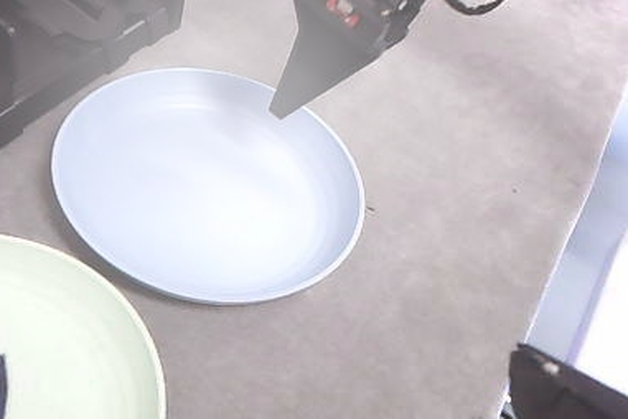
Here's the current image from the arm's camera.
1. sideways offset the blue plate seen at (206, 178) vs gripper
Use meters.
left 0.035 meters
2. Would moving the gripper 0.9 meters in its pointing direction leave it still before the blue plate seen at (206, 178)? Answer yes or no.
no
